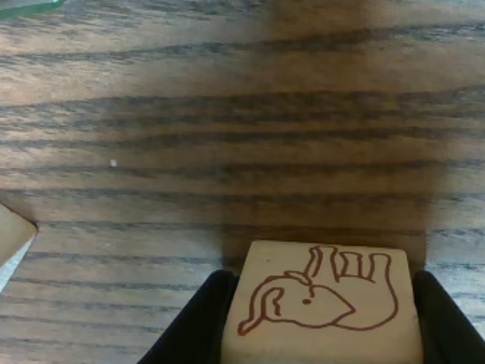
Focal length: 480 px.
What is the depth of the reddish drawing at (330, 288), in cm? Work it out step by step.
Actual size ≈ 2.3 cm
Edge pixels: (254, 291), (391, 286)
Size in the image = √((391 - 254)² + (291 - 286)²) = 137 px
Distance from the camera = focal length × actual size / size in the image = 480 × 2.3 / 137 = 8.1 cm
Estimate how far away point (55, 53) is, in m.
0.087
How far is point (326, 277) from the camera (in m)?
0.084
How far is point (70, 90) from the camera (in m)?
0.089
